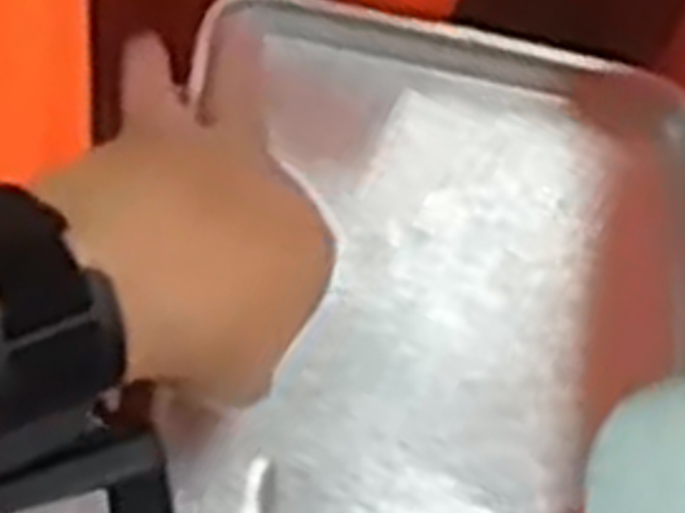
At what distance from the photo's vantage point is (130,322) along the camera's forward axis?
1.409 ft

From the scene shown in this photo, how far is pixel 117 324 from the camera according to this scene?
426 millimetres

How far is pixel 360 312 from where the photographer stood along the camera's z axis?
604 mm

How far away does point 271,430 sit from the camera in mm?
572

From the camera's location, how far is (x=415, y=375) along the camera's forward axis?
0.600 meters

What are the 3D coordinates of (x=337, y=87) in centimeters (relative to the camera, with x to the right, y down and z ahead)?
(-0.2, -5.6, 62.9)

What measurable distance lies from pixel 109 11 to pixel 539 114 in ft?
0.508

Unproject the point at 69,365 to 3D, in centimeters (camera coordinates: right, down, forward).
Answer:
(-6.2, 2.5, 42.2)

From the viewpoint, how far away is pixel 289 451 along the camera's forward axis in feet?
1.871

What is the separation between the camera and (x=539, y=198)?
643 mm

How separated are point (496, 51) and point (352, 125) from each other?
0.186 ft

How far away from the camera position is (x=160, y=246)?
44.1 cm

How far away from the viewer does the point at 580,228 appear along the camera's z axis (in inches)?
25.28

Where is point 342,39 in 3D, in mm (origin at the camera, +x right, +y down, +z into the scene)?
(0, -73, 631)
